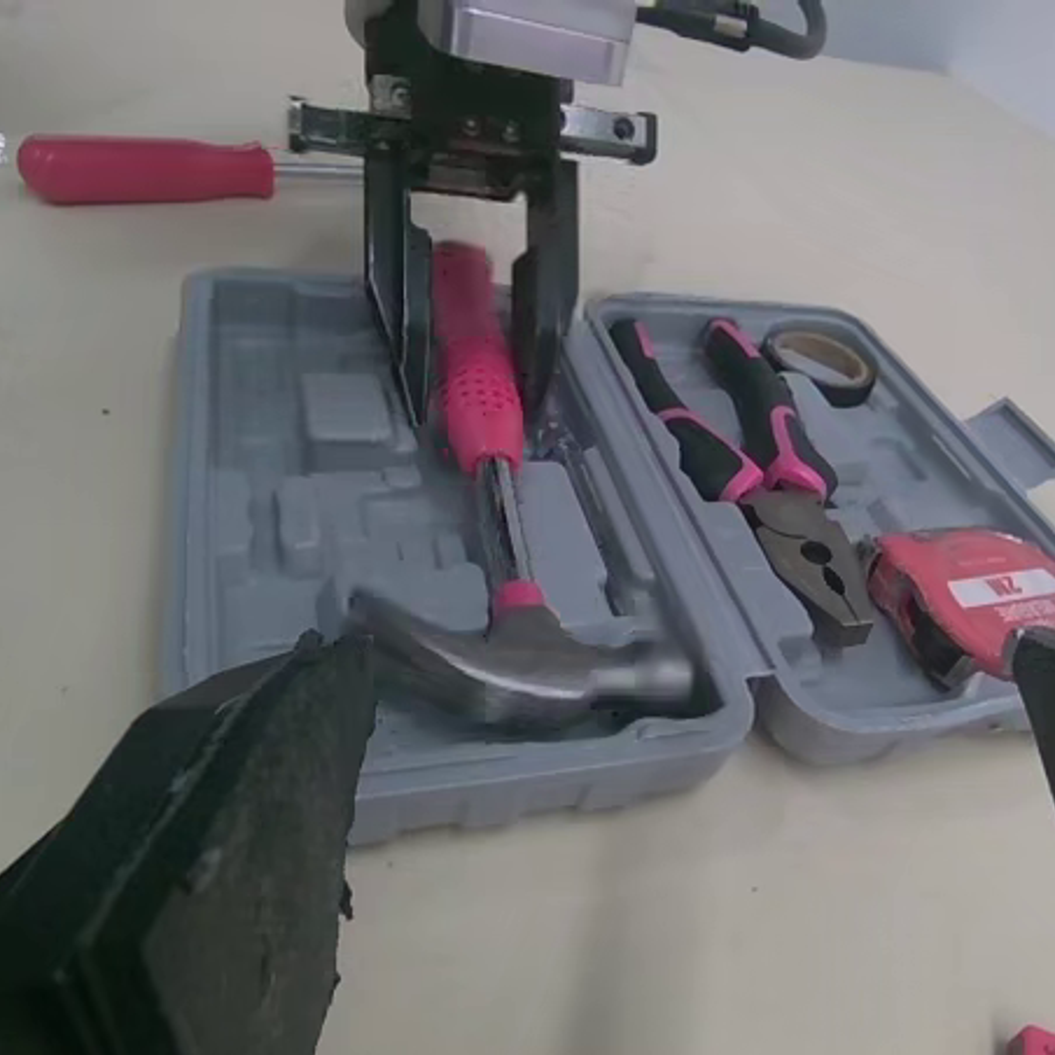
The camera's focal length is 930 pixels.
[request] distance from the pink screwdriver handle at column 66, row 169 to the hammer at column 523, row 675?
A) 179 mm
B) 276 mm
[reply] B)
[request] Do you know how wide the pink screwdriver handle at column 66, row 169 is in millimeters?
[reply] 23 mm
[request] What distance separates the pink screwdriver handle at column 66, row 169 from the camera?
A) 326 mm
B) 675 mm
[reply] A)
[request] How far away does the hammer sit from the point where this was shot?
A) 342 mm
B) 191 mm
[reply] B)
